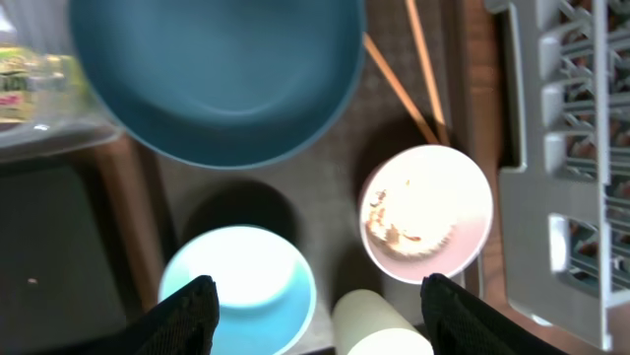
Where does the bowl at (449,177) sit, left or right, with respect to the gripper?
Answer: Right.
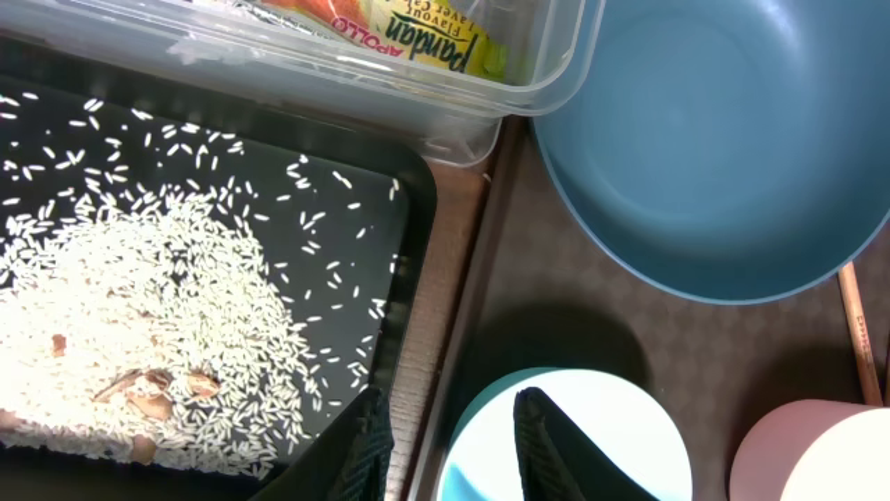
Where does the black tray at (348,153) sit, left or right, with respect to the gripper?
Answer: Left.
